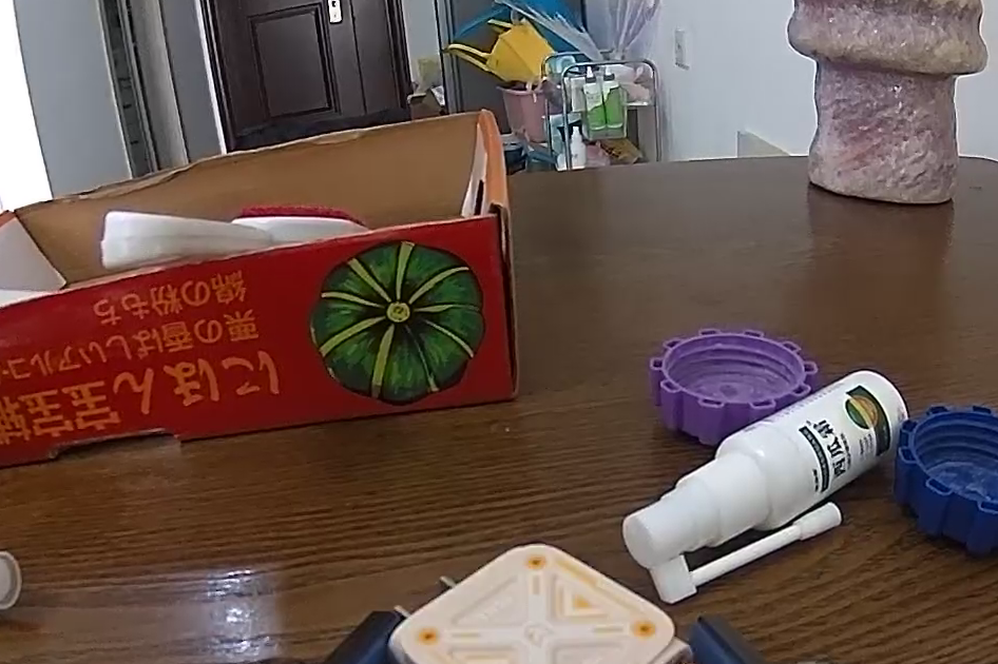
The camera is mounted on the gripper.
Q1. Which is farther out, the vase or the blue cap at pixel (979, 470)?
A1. The vase, it's more distant.

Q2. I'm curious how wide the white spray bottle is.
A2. Close to 3.3 centimeters.

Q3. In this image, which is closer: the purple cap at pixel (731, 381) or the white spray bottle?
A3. The white spray bottle sits closer.

